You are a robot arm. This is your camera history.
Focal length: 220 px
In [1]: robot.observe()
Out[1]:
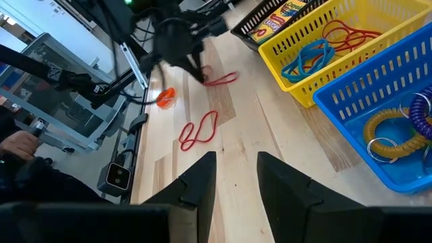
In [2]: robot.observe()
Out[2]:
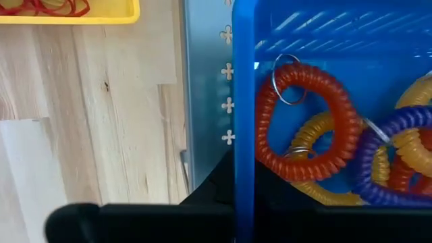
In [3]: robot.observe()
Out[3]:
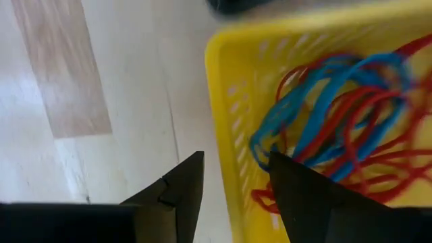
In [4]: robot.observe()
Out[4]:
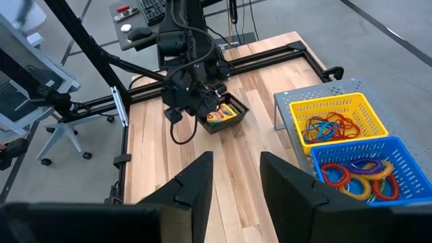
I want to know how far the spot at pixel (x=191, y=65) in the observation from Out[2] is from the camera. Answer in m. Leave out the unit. 0.096
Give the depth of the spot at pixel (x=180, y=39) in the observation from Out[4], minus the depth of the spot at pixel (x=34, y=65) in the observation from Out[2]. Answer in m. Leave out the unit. 0.266
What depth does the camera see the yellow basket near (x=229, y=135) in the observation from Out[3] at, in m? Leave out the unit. 0.080
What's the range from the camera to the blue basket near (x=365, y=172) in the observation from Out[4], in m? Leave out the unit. 0.387
